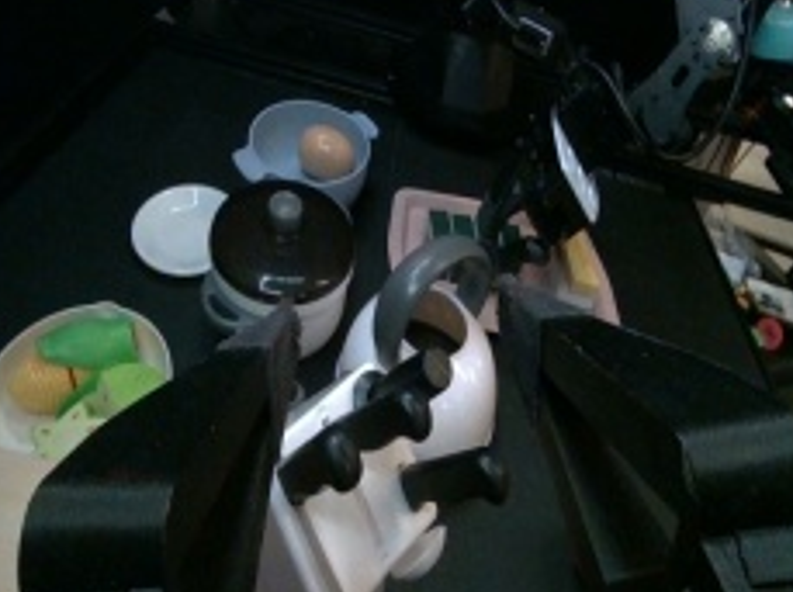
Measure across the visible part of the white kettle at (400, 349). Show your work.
Real size ≈ 9.5 cm
Edge pixels: (343, 352), (488, 345)
Size in the image = sqrt((488 - 343)^2 + (352 - 345)^2) = 145 px
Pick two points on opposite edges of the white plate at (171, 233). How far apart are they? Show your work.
Real size ≈ 7.8 cm
Edge pixels: (165, 273), (183, 185)
Size in the image = sqrt((183 - 165)^2 + (273 - 185)^2) = 90 px
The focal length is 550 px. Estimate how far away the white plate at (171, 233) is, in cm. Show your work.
Depth = focal length * real size / size in the image = 550 * 7.8 / 90 = 47.7 cm
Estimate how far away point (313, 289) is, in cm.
36.4
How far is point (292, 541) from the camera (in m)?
0.199
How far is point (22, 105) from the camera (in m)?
0.483
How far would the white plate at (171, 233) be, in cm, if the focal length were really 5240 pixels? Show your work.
Depth = focal length * real size / size in the image = 5240 * 7.8 / 90 = 454.1 cm
